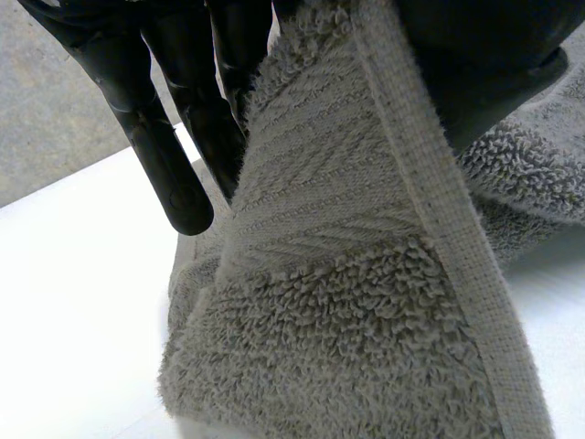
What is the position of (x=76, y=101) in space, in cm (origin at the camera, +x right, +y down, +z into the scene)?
(-33.5, -18.6, 54.9)

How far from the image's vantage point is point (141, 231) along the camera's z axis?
40.9 cm

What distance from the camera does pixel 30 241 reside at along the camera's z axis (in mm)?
442

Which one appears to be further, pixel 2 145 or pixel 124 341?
pixel 2 145

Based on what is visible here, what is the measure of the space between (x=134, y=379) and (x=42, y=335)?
0.120m

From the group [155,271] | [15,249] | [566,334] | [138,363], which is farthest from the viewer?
[15,249]

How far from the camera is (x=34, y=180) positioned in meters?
0.559

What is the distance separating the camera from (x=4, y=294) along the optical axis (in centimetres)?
37.4

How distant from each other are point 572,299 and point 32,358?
0.411 meters

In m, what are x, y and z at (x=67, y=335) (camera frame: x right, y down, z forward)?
(-0.200, 0.100, 0.314)

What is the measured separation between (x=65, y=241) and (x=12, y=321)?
0.112 meters

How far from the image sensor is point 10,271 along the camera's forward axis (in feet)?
1.320

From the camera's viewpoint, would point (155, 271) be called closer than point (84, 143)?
Yes

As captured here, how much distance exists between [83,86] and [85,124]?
5.8 centimetres

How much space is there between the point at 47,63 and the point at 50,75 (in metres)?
0.016

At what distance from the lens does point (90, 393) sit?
0.867 feet

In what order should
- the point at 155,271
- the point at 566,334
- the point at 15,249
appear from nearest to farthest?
the point at 566,334
the point at 155,271
the point at 15,249

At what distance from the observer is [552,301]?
0.740 feet

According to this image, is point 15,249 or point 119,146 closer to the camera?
point 15,249

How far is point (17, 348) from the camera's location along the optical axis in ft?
1.028

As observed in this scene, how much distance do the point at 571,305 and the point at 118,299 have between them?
1.167 feet

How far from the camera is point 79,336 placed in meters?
0.310

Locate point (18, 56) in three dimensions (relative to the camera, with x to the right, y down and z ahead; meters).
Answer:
(-0.385, -0.233, 0.499)
